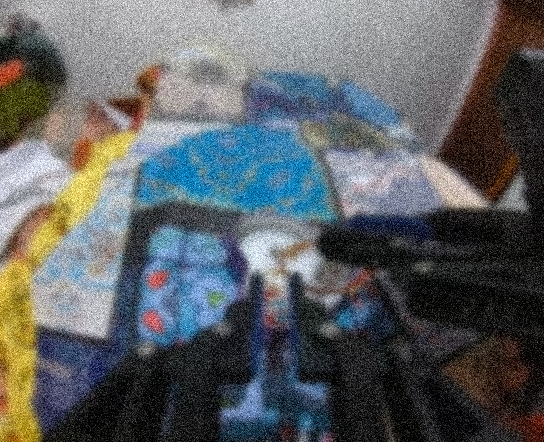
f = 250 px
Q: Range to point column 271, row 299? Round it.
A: Approx. 6 in.
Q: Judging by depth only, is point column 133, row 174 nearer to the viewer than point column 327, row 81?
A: Yes.
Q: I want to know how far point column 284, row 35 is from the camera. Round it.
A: Approx. 44 in.
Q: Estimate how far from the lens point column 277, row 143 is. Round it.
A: Approx. 15 in.
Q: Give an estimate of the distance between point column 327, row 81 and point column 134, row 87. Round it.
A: Approx. 44 in.
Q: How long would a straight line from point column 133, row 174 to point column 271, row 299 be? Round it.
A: Approx. 7 in.
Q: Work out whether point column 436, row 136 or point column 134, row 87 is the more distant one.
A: Point column 436, row 136.
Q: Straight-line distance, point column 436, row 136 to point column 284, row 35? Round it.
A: Approx. 66 in.
